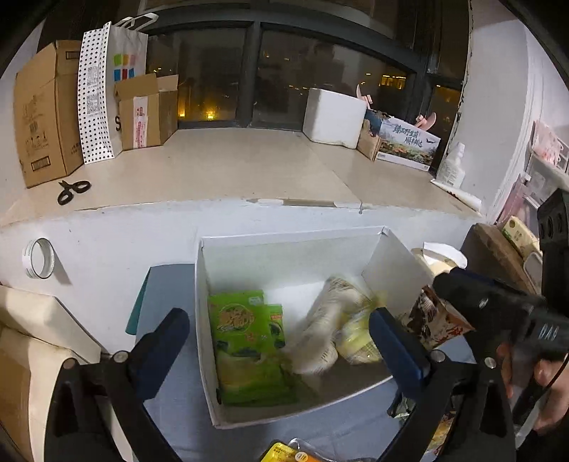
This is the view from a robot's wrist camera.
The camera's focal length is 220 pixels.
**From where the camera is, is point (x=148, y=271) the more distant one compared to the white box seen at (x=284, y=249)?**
Yes.

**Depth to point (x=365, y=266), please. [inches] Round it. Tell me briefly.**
Estimated at 15 inches.

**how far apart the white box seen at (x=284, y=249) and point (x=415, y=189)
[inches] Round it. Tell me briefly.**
Roughly 16 inches.

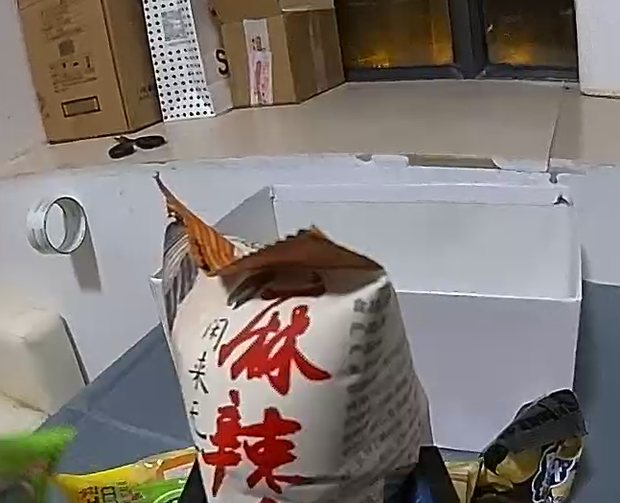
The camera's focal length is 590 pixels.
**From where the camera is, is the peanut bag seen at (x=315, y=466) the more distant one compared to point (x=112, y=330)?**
No.

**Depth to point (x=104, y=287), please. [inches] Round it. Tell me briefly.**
Estimated at 34 inches.

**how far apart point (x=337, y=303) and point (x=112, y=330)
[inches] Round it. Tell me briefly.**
Roughly 35 inches.

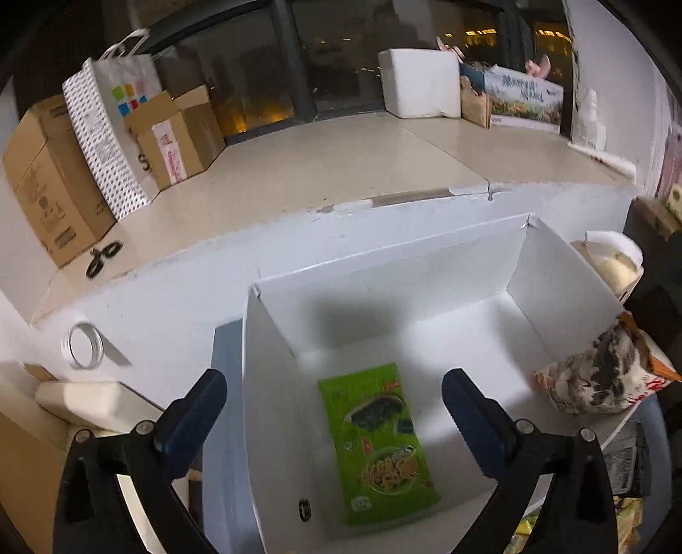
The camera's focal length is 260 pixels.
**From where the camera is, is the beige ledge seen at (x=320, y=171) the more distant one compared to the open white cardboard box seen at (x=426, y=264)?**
Yes.

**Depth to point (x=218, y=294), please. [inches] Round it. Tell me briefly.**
Estimated at 12 inches.

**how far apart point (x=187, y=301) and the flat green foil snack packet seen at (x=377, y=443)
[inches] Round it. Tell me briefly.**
Roughly 11 inches.

